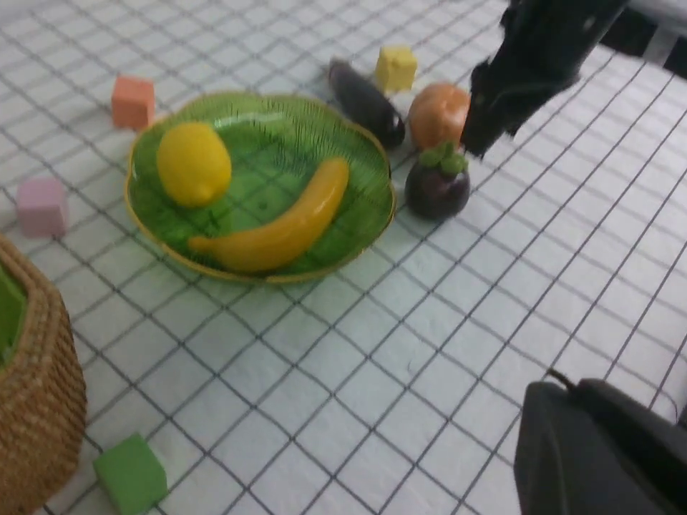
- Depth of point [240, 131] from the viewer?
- 0.677 metres
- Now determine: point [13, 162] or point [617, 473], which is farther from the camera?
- point [13, 162]
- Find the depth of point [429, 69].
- 0.833 metres
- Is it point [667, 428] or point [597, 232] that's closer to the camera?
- point [667, 428]
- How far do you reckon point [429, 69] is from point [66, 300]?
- 0.532 metres
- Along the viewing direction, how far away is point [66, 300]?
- 0.534 metres
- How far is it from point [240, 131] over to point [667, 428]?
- 0.619 metres
